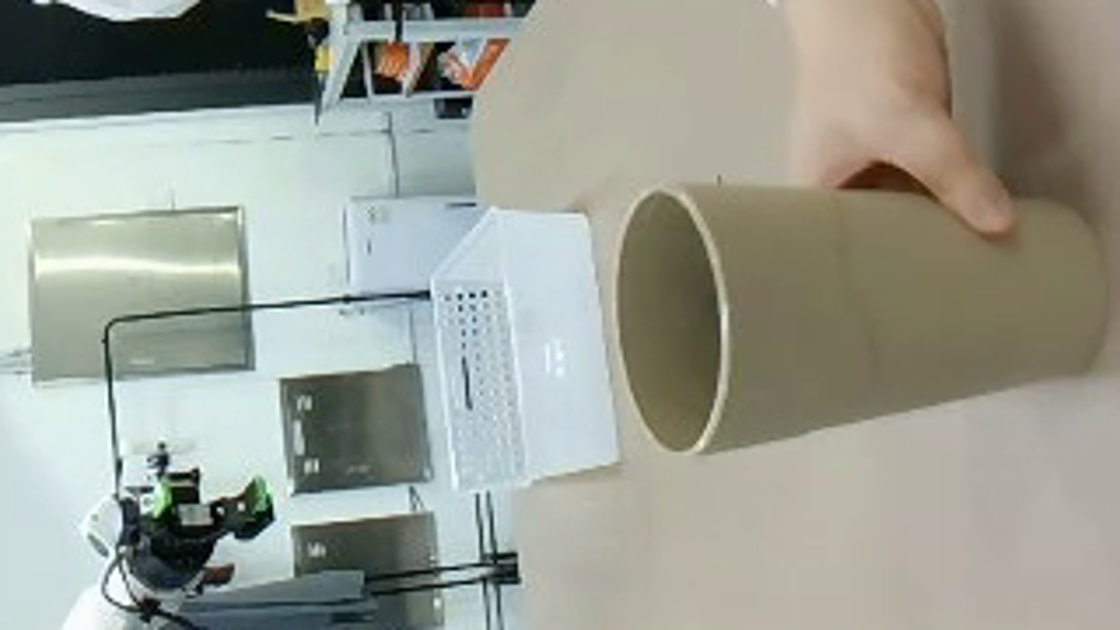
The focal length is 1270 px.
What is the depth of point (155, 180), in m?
4.298
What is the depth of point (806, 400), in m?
0.376
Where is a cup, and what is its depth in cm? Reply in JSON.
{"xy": [862, 316], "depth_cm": 37.3}
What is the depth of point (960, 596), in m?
0.502
